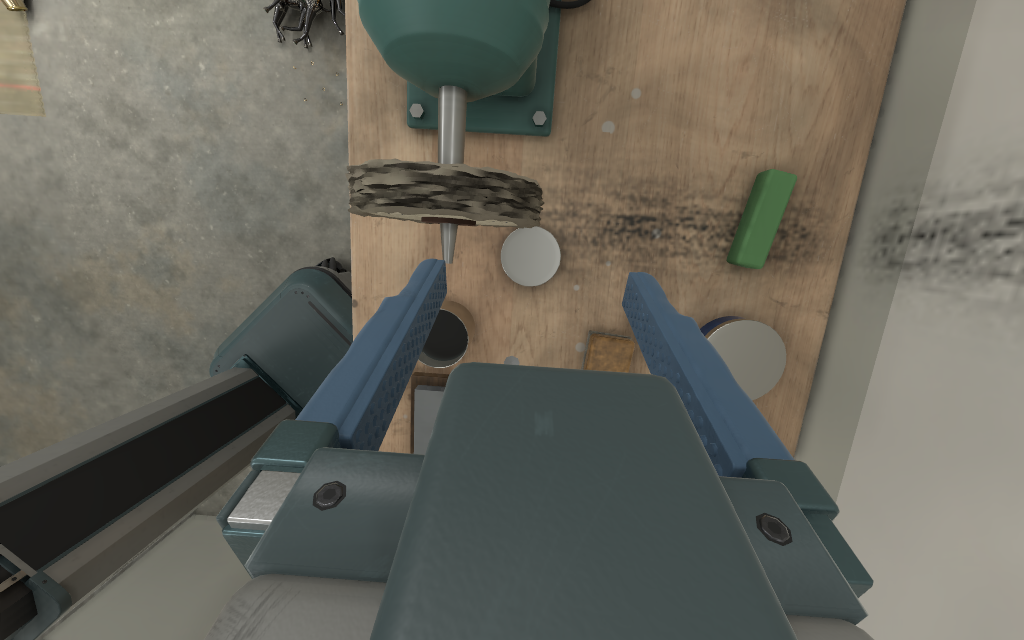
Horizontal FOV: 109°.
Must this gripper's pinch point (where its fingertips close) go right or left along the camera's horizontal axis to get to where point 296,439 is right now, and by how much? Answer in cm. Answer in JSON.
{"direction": "left", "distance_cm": 5.4}

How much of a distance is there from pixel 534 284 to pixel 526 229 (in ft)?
0.224

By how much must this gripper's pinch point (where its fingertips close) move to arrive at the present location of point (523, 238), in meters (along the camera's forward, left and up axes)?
(0.286, -0.004, 0.083)

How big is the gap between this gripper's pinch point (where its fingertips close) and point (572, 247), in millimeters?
311

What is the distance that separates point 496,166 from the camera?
0.446 meters

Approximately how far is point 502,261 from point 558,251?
0.232ft

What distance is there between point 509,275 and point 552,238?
7.0 centimetres

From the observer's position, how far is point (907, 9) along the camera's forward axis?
1.317ft

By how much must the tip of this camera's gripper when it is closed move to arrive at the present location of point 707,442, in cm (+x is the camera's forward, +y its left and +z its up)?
(-7.9, -3.6, -4.7)

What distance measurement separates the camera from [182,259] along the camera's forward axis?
137.5 cm

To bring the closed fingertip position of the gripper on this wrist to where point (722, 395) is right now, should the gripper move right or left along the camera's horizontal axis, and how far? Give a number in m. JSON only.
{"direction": "right", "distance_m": 0.043}

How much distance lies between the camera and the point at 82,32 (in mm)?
1230

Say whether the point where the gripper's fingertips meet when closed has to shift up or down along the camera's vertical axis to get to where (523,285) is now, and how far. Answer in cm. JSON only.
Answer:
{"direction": "up", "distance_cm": 2.7}

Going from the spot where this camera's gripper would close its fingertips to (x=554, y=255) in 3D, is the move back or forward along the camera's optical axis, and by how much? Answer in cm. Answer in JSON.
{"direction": "forward", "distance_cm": 28.9}

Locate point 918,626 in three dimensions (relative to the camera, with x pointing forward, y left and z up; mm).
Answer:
(349, -386, -291)

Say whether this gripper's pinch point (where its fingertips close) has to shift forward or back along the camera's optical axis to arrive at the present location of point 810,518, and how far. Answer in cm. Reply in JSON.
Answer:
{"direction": "back", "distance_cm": 9.9}

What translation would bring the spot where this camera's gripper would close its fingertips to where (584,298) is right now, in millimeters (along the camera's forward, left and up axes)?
(308, -83, 11)

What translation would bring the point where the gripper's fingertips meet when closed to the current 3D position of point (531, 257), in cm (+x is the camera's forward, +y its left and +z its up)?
(29.0, -1.4, 6.1)

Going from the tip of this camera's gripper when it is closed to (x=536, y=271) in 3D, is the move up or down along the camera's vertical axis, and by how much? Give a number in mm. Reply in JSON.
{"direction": "up", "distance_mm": 44}

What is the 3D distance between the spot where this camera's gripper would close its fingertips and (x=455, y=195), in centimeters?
9.9
